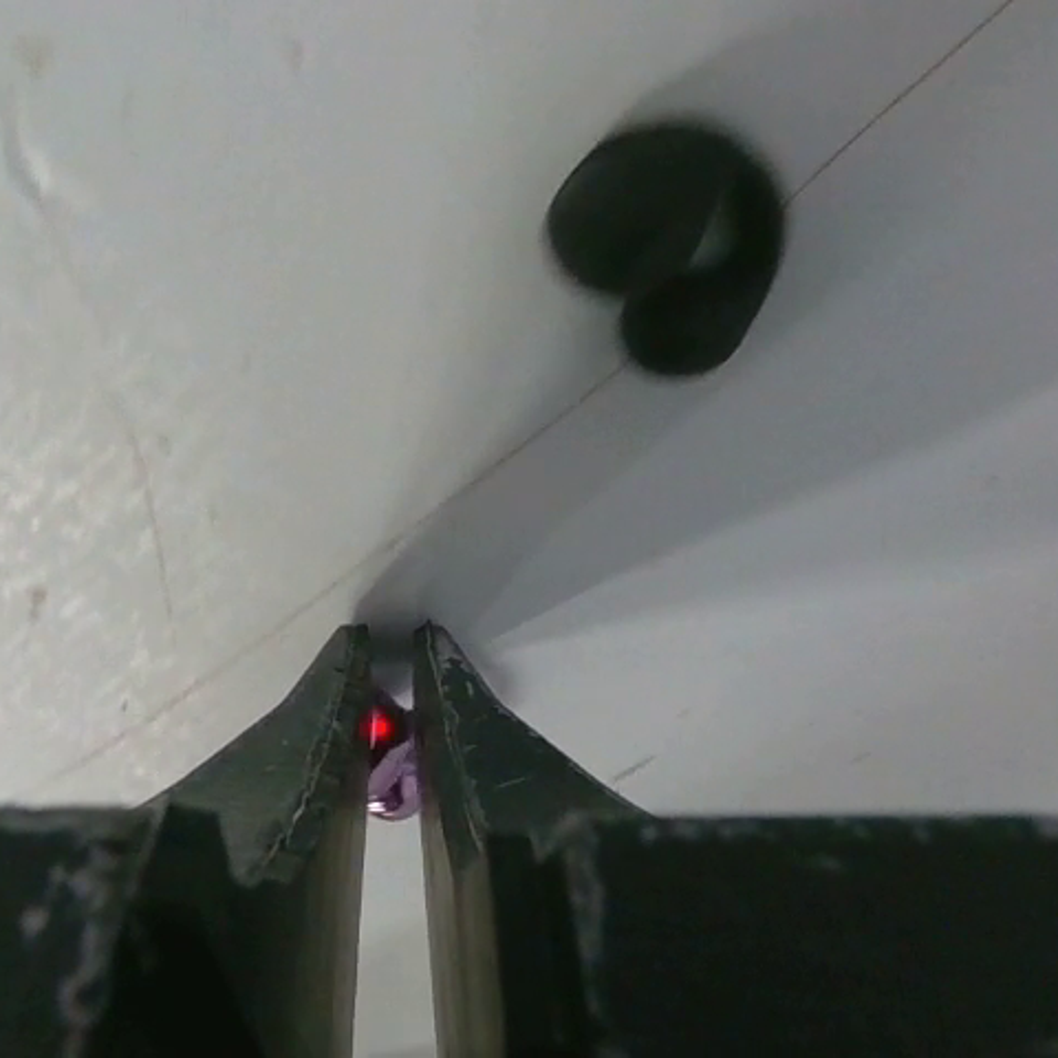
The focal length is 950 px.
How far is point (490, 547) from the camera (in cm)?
13.6
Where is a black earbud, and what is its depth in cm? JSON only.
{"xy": [668, 221], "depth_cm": 9.0}
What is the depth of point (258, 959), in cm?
5.2
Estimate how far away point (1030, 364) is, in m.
0.110
